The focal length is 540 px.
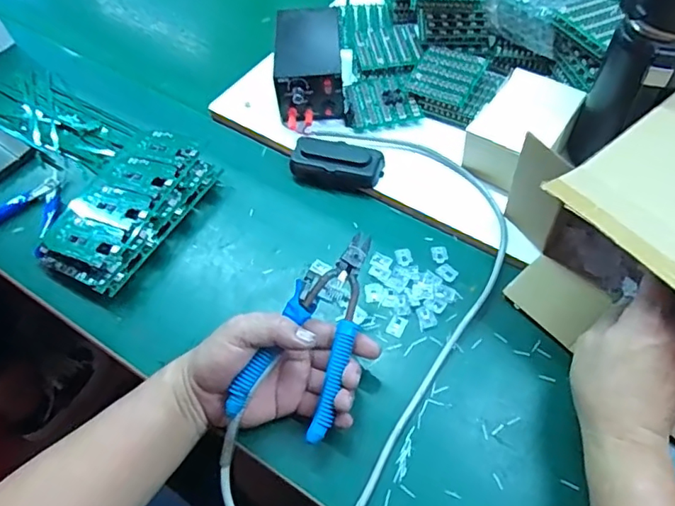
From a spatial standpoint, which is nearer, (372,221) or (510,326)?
(510,326)

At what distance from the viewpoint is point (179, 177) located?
24.44 inches

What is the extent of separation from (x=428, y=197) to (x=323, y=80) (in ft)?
0.61

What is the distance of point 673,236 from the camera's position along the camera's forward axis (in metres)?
0.42

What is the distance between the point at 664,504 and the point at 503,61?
54.9 cm

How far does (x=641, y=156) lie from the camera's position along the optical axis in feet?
1.50

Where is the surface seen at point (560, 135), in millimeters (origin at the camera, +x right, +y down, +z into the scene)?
(240, -126, 568)

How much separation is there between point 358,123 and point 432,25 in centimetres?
17.5

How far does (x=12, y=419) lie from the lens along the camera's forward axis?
46.84 inches

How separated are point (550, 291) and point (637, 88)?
0.685ft

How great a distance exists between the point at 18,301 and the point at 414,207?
881 millimetres

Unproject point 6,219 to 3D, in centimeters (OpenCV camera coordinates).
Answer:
(-37.9, -3.9, 64.0)

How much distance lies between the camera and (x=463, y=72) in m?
0.67

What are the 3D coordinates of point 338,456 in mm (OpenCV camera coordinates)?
(2, 178, 475)

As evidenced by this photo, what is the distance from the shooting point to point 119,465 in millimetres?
415

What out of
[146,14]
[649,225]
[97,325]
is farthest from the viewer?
[146,14]

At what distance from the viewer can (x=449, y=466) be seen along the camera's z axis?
18.07 inches

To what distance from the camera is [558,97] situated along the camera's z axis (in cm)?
58.6

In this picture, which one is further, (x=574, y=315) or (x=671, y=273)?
(x=574, y=315)

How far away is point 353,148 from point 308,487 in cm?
36.5

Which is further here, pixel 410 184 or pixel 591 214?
pixel 410 184

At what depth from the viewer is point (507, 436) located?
1.533ft

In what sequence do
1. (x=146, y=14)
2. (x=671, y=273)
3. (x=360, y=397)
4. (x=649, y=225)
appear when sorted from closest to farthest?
(x=671, y=273), (x=649, y=225), (x=360, y=397), (x=146, y=14)
